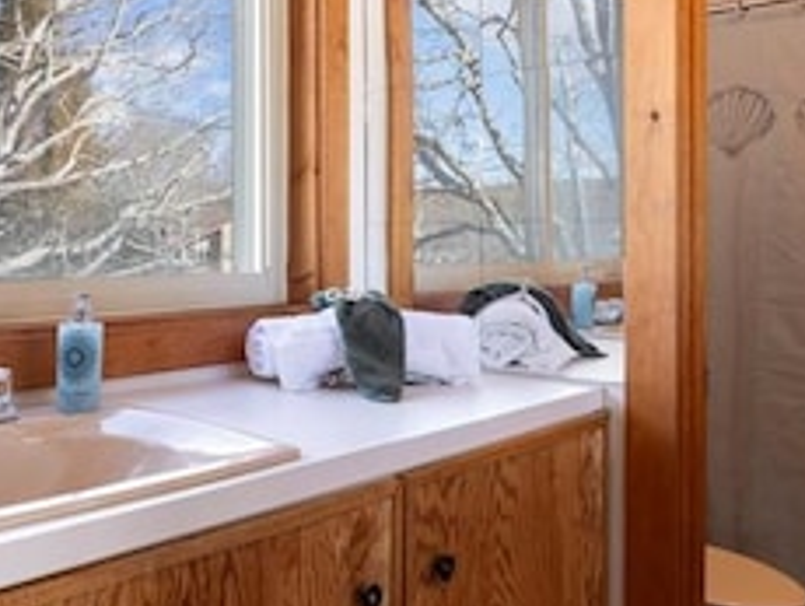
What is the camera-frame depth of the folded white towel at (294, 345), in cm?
163.3
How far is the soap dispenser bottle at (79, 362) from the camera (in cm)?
143.2
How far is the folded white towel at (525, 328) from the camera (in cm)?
182.0
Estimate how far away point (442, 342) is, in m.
1.643
